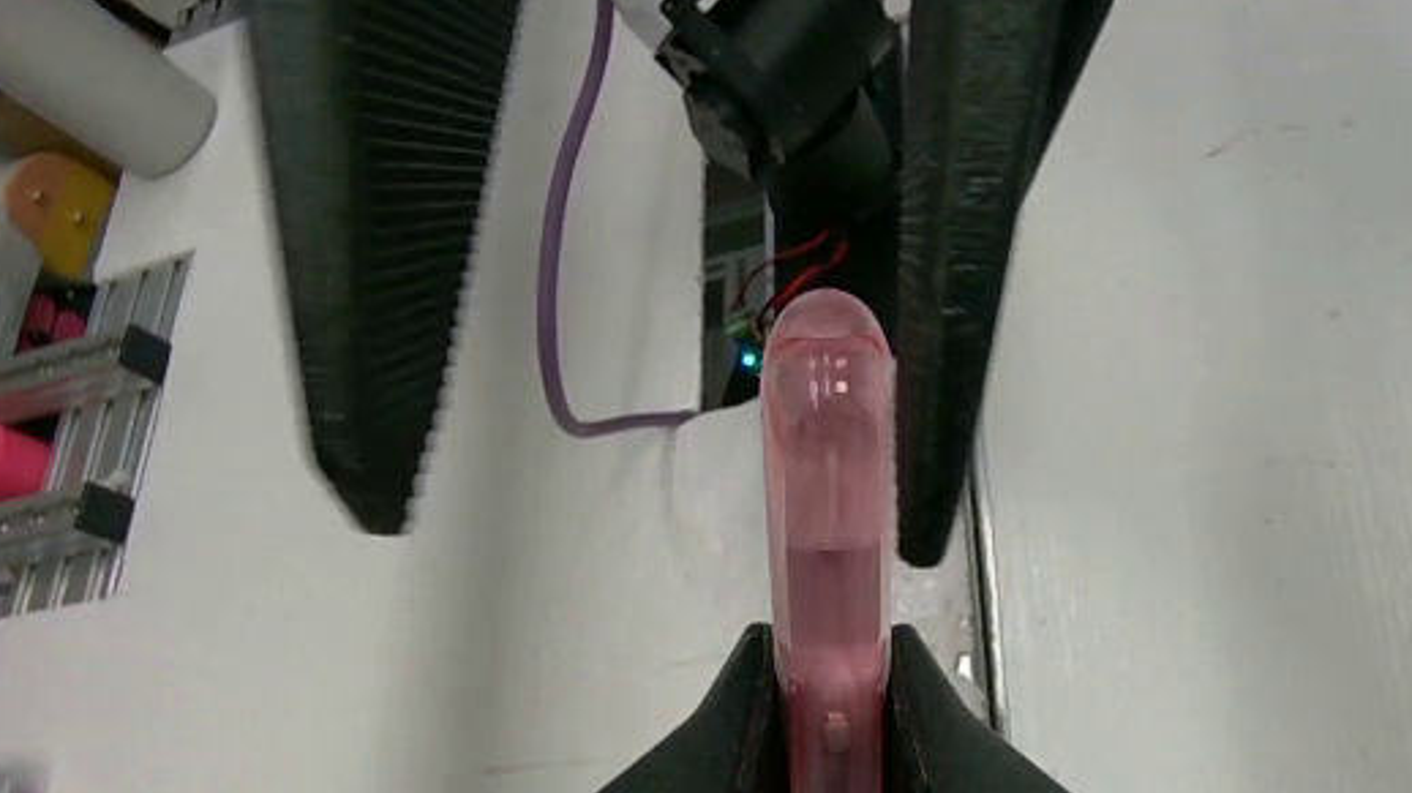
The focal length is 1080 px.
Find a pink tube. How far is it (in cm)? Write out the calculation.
Position in the image: (832, 497)
Endpoints: (773, 610), (891, 607)
Size in pixels = sqrt((891 - 773)^2 + (610 - 607)^2) = 118 px
True size: about 1.3 cm
Depth = focal length * true size / size in pixels = 1080 * 1.3 / 118 = 11.9 cm
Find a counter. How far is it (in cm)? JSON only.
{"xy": [1320, 497], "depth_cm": 40.4}
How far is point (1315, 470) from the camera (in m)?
0.41
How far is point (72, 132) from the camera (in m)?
0.71
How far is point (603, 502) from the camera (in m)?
0.52
